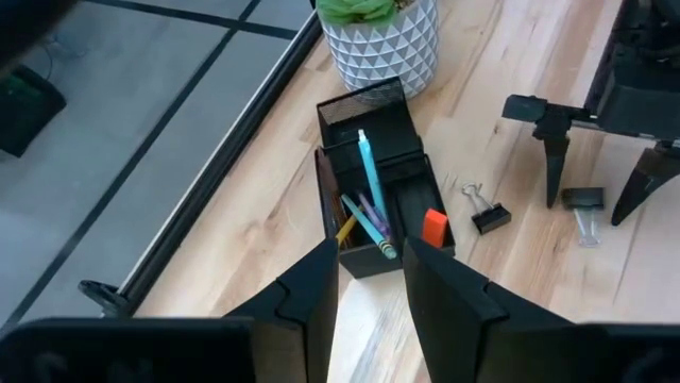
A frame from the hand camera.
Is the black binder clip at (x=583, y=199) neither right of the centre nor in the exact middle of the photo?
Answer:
no
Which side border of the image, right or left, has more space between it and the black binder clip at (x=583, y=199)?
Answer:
left
